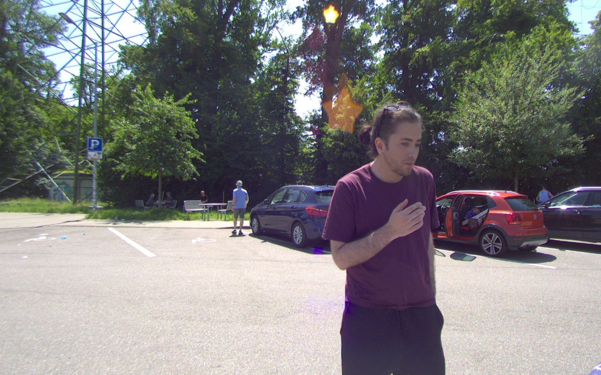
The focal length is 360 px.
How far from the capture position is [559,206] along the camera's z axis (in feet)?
30.9

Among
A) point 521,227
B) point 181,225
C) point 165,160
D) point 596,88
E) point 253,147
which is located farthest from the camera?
point 253,147

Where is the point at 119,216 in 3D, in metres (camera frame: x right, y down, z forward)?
(-8.16, 1.27, 16.79)

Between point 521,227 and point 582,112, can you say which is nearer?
point 521,227

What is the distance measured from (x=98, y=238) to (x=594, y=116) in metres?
24.1

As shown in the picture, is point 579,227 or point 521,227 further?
point 579,227

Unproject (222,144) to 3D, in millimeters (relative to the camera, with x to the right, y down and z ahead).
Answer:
(-5558, -2962, 26372)

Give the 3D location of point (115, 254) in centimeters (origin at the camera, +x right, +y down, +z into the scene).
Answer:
(-402, 142, 812)

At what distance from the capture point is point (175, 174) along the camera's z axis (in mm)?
18672

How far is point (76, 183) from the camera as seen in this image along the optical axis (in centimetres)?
3807

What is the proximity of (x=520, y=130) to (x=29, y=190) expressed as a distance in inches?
2136

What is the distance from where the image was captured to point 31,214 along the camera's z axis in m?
18.7

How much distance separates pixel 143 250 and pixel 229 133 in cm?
2000

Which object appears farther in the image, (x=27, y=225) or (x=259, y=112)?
(x=259, y=112)

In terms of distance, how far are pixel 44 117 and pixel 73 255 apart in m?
51.1

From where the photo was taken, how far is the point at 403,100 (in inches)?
60.9

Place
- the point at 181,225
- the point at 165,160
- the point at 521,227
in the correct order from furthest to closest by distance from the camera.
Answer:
the point at 165,160, the point at 181,225, the point at 521,227

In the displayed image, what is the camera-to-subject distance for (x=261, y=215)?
1120 cm

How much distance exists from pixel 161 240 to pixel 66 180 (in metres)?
34.7

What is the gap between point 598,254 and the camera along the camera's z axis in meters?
8.17

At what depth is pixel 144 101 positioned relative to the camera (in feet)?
60.4

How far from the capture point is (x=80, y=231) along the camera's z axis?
41.1ft

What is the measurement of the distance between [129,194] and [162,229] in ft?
69.5
